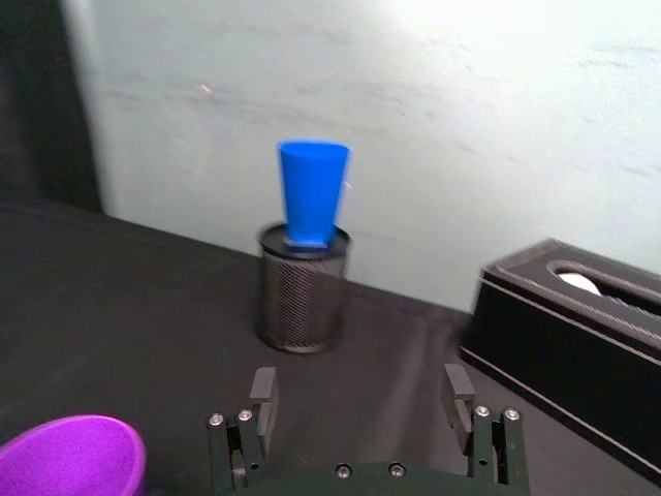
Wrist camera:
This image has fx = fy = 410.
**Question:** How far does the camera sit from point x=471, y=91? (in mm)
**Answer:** 598 millimetres.

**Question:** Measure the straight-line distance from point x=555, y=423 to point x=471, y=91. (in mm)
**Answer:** Just about 466 millimetres.

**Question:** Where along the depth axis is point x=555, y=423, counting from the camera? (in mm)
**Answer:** It's roughly 314 millimetres from the lens.

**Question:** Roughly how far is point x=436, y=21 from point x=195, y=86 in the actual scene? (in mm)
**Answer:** Straight line: 481 millimetres.

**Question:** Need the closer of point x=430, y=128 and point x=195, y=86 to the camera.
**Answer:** Going with point x=430, y=128.

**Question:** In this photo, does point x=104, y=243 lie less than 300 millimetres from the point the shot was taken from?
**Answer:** nope

